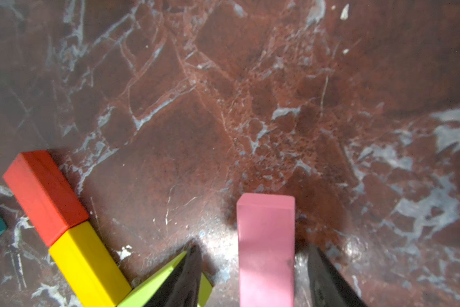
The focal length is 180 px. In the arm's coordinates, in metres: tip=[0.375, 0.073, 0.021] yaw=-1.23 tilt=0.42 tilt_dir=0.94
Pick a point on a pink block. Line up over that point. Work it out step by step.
Pink block: at (265, 250)
Where the gripper would land: (254, 253)
Error right in the image ≈ 0.005 m
Error up in the image ≈ 0.002 m
Image right, in the arm's axes = (cos(yaw), sin(yaw)) = (cos(-1.23), sin(-1.23)) = (0.334, -0.942)
Image up, in the arm's axes = (-sin(yaw), cos(yaw)) = (0.942, 0.334)
Move = error right * image right + error up * image up = 0.005 * (0.334, -0.942) + 0.002 * (0.942, 0.334) = (0.004, -0.004) m
New position = tip + move = (0.375, 0.073) + (0.004, -0.004) = (0.379, 0.069) m
Distance to move = sqrt(0.004^2 + (-0.004)^2) = 0.006 m
Lined up before moving (within 0.02 m)? 0.006 < 0.02, so yes
